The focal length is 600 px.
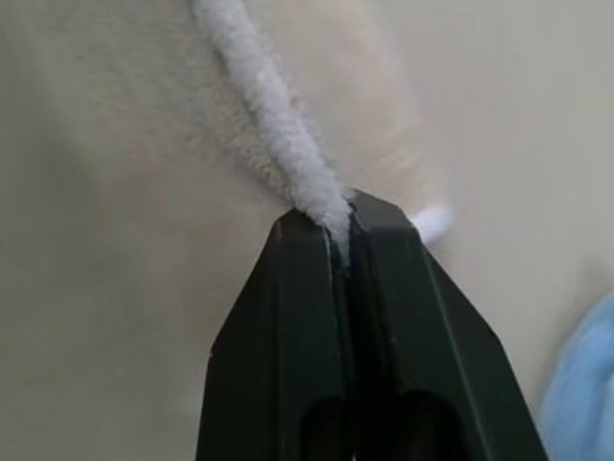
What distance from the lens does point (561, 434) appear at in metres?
0.21

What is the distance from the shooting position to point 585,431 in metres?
0.21

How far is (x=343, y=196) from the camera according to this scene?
0.08 meters

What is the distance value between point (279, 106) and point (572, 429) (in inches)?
6.81

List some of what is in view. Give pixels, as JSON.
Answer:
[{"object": "cord", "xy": [238, 46]}]

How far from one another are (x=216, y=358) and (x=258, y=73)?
0.141 feet

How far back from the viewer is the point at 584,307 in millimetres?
240

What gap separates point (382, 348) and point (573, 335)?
186 millimetres

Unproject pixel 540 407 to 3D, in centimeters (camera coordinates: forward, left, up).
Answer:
(21.6, -8.0, -6.1)

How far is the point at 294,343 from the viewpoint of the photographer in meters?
0.06

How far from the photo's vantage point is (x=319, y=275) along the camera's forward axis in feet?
0.24

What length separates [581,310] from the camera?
0.24 metres

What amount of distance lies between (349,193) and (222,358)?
0.102 ft

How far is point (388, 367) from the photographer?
0.207ft

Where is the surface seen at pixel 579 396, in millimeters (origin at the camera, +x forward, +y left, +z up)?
(214, -93, -56)
